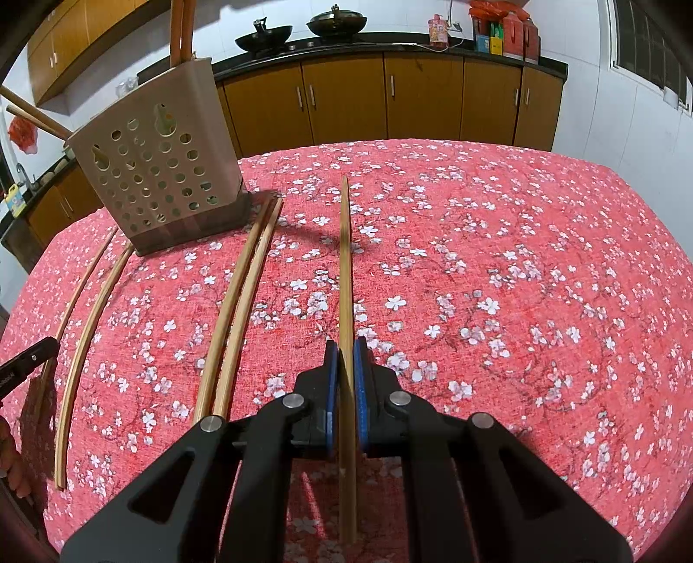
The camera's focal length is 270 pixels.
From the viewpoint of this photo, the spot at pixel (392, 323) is 141 millimetres away.
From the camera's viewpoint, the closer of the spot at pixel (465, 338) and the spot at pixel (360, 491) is the spot at pixel (360, 491).
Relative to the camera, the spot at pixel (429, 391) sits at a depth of 114 millimetres.
